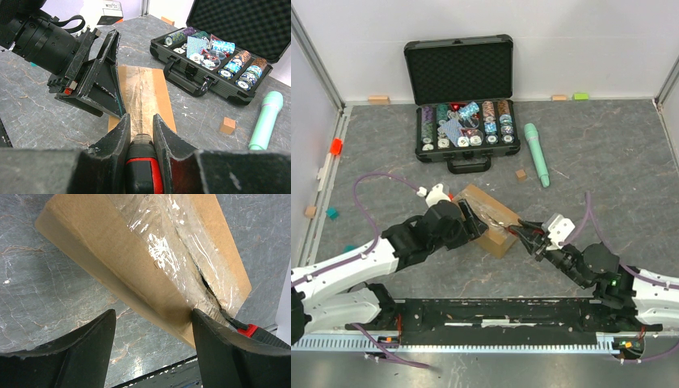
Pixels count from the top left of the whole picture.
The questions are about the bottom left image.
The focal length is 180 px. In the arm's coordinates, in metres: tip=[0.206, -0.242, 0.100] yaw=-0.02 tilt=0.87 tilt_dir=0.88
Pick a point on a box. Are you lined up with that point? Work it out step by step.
Box: at (142, 254)
Where the gripper would land if it went straight down: (152, 313)
Gap right in the picture ≈ -0.024 m
Gap up in the picture ≈ 0.051 m
Picture right, in the arm's axes = (cos(yaw), sin(yaw)) = (cos(-0.02), sin(-0.02)) = (1.000, -0.020)
Picture up, in the arm's axes = (-sin(yaw), cos(yaw)) = (0.020, 1.000)
Move = gap right · picture right + gap up · picture up = -0.024 · (1.000, -0.020) + 0.051 · (0.020, 1.000) = (-0.023, 0.051) m
Target = tip + move = (0.206, -0.242) + (-0.023, 0.051) = (0.183, -0.191) m
Distance to move = √((-0.023)² + 0.051²) = 0.056 m
Lined up (within 0.02 m)? 0.056 ≥ 0.02, so no
